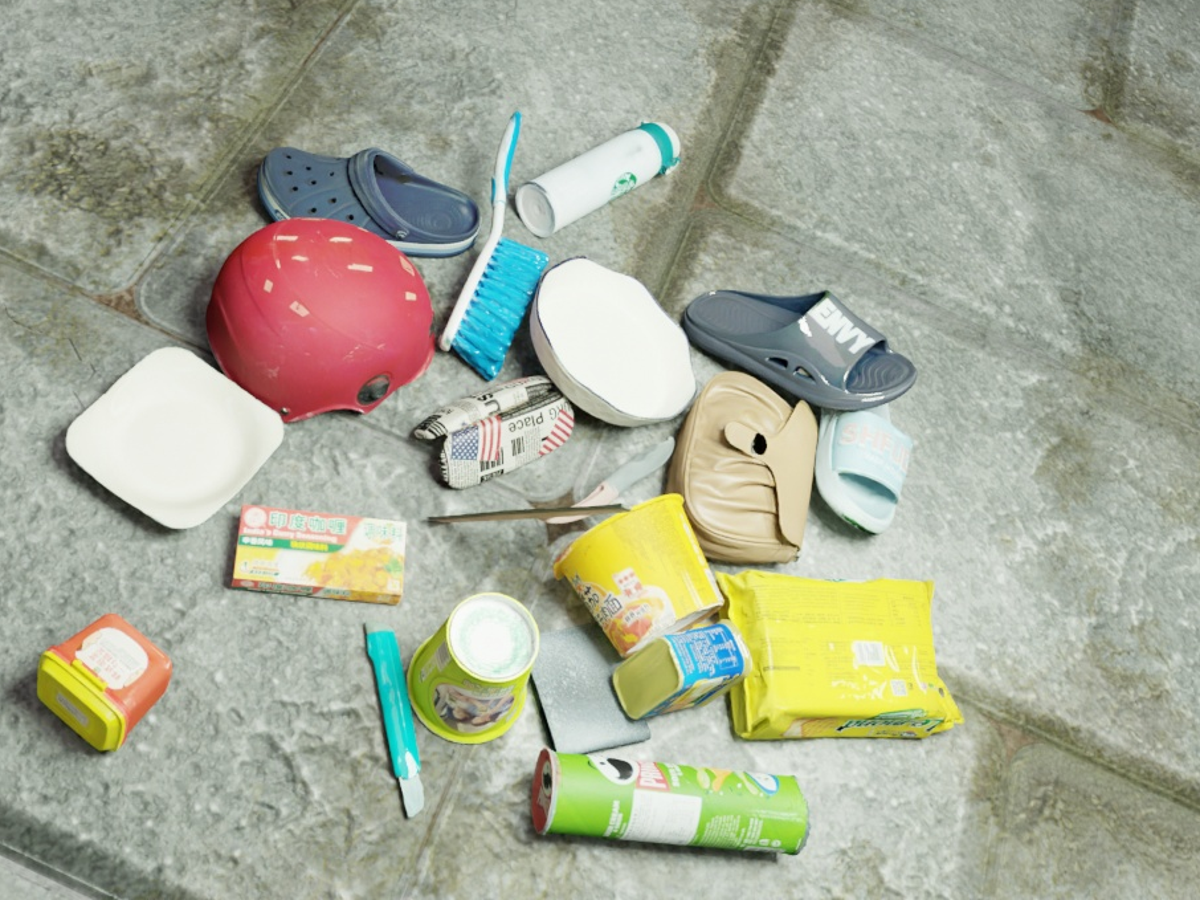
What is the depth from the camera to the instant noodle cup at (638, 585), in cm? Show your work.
Edges: (556, 576), (685, 511)
Actual size parallel to the image plane ≈ 13.6 cm
Apparent size = sqrt((685 - 556)^2 + (576 - 511)^2) = 144 px
Focal length ≈ 1220 px
Distance from the camera = focal length * actual size / apparent size = 1220 * 13.6 / 144 = 115.2 cm
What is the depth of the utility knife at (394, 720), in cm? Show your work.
Edges: (378, 624), (417, 812)
Actual size parallel to the image plane ≈ 17.0 cm
Apparent size = sqrt((417 - 378)^2 + (812 - 624)^2) = 192 px
Distance from the camera = focal length * actual size / apparent size = 1220 * 17.0 / 192 = 108.0 cm
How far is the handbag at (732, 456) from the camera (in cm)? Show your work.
Edges: (741, 372), (741, 564)
Actual size parallel to the image plane ≈ 19.8 cm
Apparent size = 564 - 372 = 192 px
Distance from the camera = focal length * actual size / apparent size = 1220 * 19.8 / 192 = 125.8 cm
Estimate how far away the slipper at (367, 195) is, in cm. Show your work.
Edges: (259, 167), (478, 224)
Actual size parallel to the image plane ≈ 24.8 cm
Apparent size = sqrt((478 - 259)^2 + (224 - 167)^2) = 226 px
Distance from the camera = focal length * actual size / apparent size = 1220 * 24.8 / 226 = 133.9 cm
